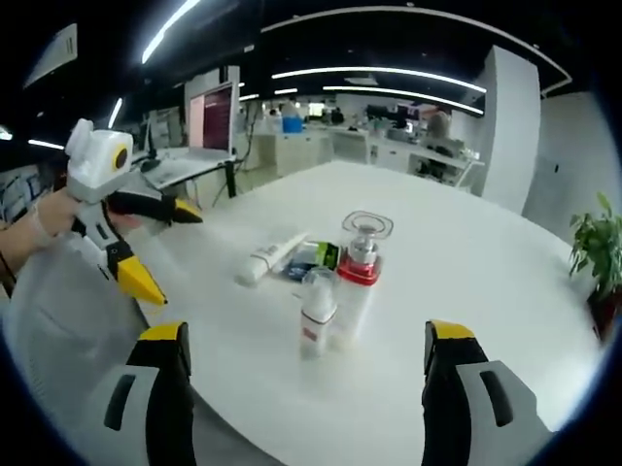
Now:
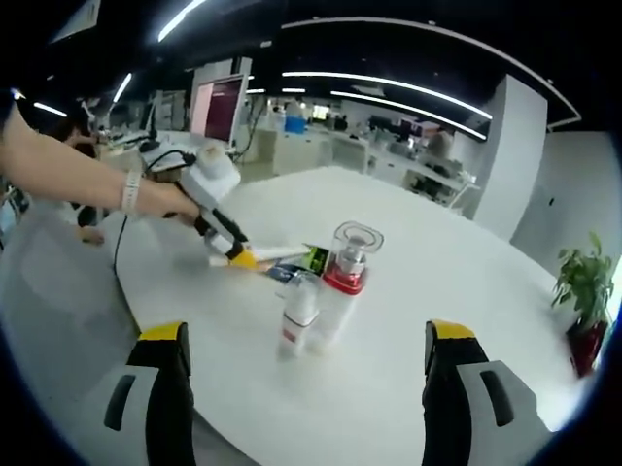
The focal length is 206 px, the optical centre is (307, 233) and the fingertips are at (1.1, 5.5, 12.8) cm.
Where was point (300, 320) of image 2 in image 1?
[319, 318]
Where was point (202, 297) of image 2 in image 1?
[219, 304]
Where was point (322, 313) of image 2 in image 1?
[340, 307]
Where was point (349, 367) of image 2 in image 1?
[373, 359]
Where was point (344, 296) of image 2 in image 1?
[360, 288]
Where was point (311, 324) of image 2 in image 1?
[330, 320]
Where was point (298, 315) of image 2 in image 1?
[316, 312]
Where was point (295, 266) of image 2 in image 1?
[309, 264]
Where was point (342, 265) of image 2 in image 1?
[354, 256]
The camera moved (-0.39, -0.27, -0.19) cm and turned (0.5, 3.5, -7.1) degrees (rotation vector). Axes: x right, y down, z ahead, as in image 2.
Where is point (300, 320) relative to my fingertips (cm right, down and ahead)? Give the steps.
Same point in image 1: (319, 318)
Lens distortion: small
Corrected for the turn = (319, 318) rotated by (-0.5, -3.5, 7.1) degrees = (296, 320)
Shift in x = 296 - 300 = -4 px, too small to triangulate
Estimated depth ~ 17.4 cm
Right of the camera ~ -0.6 cm
Down from the camera ~ 7.8 cm
Offset = (right, down, depth) - fingertips = (-0.6, 7.8, 17.4) - (1.1, 5.5, 12.8) = (-1.7, 2.3, 4.6) cm
Is that point where the fingertips would close? no
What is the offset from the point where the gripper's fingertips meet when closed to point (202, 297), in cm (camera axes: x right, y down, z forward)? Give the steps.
Same point in image 1: (219, 304)
Lens distortion: too large to triangulate
Estimated depth ~ 27.0 cm
Right of the camera ~ -15.8 cm
Down from the camera ~ 9.6 cm
Offset = (right, down, depth) - fingertips = (-15.8, 9.6, 27.0) - (1.1, 5.5, 12.8) = (-16.9, 4.1, 14.2) cm
Is that point where the fingertips would close? no
